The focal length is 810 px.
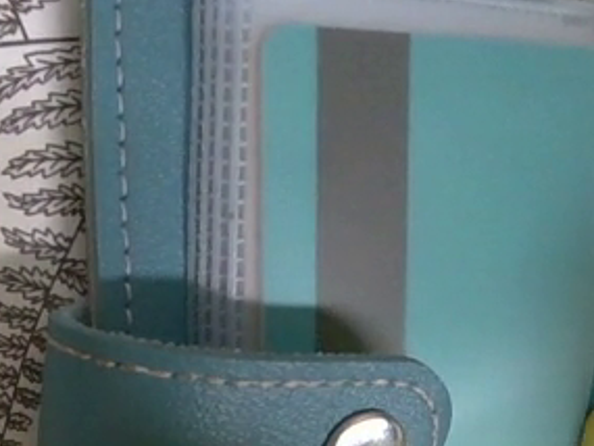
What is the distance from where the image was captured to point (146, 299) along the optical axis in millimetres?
86

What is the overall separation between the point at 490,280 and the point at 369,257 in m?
0.02

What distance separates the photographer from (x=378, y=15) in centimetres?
9.7

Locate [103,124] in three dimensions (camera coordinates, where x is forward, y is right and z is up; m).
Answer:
(0.084, -0.020, 0.010)

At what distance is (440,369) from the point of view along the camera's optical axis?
0.334 ft

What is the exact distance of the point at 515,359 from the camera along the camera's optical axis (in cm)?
10.8

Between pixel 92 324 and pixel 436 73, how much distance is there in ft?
0.16

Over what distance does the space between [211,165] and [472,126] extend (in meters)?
0.03

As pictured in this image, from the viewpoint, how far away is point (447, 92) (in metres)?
0.10

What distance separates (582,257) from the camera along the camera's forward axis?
11.3 centimetres

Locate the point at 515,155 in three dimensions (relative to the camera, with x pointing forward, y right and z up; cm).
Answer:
(10.7, 2.7, 0.8)

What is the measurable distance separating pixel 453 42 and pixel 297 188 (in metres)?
0.03

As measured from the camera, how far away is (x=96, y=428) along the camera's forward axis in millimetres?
76

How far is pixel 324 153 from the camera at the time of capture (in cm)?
9.3

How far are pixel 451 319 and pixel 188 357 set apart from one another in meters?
0.04

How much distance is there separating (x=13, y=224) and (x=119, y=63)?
2.1 cm

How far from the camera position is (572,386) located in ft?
0.37

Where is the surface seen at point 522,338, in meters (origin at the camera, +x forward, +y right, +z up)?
(0.108, 0.028, -0.015)
